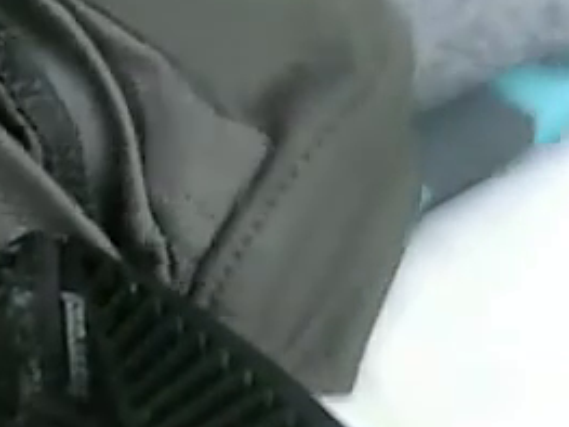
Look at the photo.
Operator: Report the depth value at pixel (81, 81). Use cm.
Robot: Around 12.9 centimeters.
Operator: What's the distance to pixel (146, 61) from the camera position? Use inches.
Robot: Estimated at 5.2 inches.
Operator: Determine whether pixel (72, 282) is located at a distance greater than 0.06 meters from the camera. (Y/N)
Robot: Y
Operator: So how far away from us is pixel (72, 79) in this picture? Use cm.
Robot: Roughly 12.9 centimeters.
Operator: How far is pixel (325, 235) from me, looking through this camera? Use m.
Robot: 0.144 meters or so.
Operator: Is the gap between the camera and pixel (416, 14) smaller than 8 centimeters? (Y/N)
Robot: N
